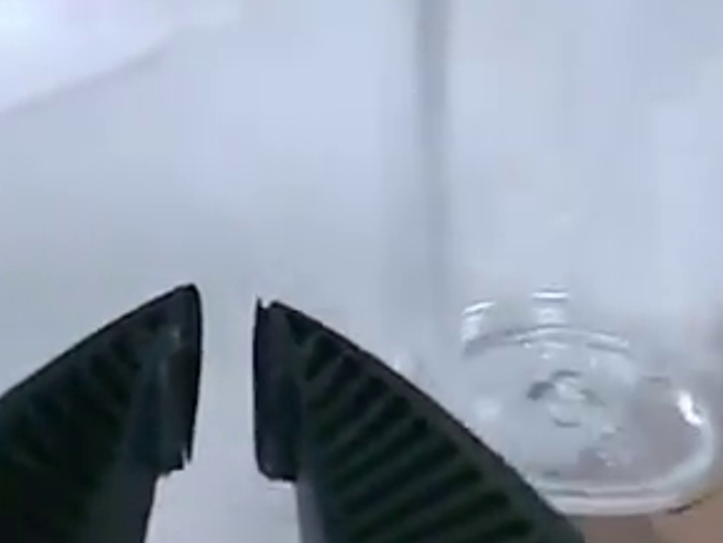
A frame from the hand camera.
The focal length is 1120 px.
Q: distance from camera to the spot at x=256, y=268? Tell me briefly.
A: The camera is 41.1 cm from the spot at x=256, y=268.
Q: Please tell me the depth of the spot at x=133, y=181 as seen from the camera. Tell me briefly.
A: Roughly 46.4 cm.
Q: Which is nearer in depth, the spot at x=384, y=261 or the spot at x=268, y=158? Tell me briefly.
A: I'd say the spot at x=384, y=261.
Q: Taking 86 cm as the threshold, is the spot at x=256, y=86 beyond it from the camera? Return a boolean.
A: False
Q: Verify: the spot at x=336, y=274 has smaller depth from the camera than the spot at x=136, y=126. Return a boolean.
A: True
Q: How far is the spot at x=133, y=181 from the spot at x=136, y=126? Tell me briefly.
A: The distance is about 4.7 cm.
